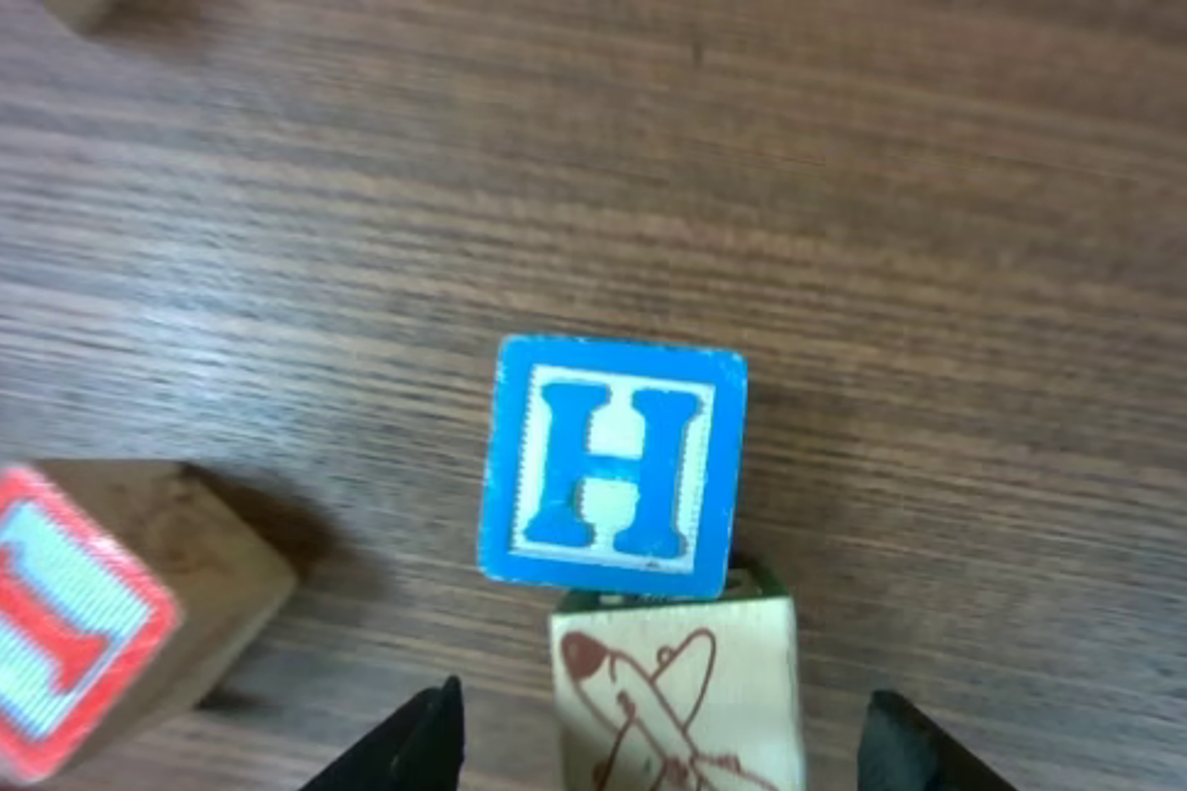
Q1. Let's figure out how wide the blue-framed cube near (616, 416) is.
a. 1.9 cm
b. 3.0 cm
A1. b. 3.0 cm

